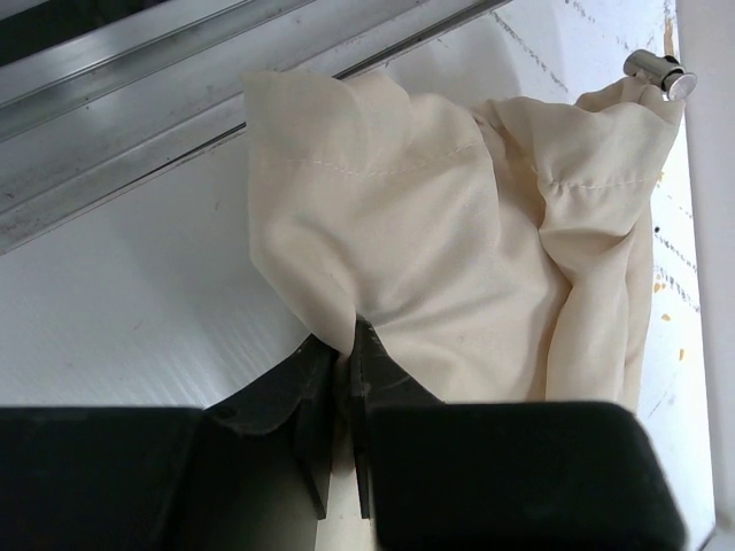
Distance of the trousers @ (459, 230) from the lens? Roughly 16.0 centimeters.
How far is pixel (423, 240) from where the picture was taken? Roughly 15.2 centimeters.
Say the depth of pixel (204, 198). Roughly 14.4 centimeters.
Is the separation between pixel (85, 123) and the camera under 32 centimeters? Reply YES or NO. YES.
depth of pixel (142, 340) Roughly 14.3 centimeters.
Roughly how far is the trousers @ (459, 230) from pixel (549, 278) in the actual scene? Roughly 5.2 centimeters.
